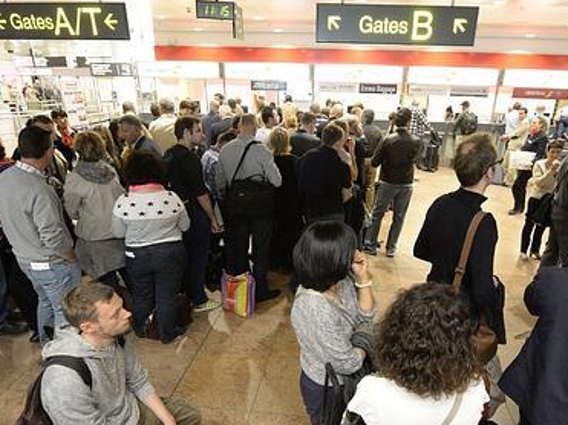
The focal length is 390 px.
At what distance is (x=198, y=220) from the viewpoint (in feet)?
11.3

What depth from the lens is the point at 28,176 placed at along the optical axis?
8.58ft

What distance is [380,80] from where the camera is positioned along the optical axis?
41.1 feet

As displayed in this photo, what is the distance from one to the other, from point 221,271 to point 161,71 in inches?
449

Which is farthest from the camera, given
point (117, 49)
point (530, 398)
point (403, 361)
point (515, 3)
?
point (117, 49)

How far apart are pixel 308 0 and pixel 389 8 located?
4.88 m

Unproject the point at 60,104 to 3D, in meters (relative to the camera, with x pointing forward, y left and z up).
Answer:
(10.66, 5.76, 2.86)

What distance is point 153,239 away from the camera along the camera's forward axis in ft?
9.23

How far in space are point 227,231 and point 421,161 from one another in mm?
7530

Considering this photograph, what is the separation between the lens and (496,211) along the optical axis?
21.3 feet

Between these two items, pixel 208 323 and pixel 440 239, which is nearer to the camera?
pixel 440 239

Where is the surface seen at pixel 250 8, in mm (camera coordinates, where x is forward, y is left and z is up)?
(9380, 774, 5038)

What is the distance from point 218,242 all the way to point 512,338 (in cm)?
296

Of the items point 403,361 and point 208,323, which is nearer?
point 403,361

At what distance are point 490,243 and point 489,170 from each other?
15.2 inches

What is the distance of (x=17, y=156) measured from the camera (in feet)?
12.1

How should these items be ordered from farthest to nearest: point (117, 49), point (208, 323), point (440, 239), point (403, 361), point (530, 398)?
1. point (117, 49)
2. point (208, 323)
3. point (440, 239)
4. point (530, 398)
5. point (403, 361)

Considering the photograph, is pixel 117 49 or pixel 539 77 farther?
pixel 117 49

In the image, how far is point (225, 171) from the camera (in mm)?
3505

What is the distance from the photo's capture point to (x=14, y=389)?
2.99 meters

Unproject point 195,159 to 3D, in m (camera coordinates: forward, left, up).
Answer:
(3.25, 0.70, 0.44)

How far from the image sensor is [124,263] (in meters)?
3.08

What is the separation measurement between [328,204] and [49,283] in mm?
2245
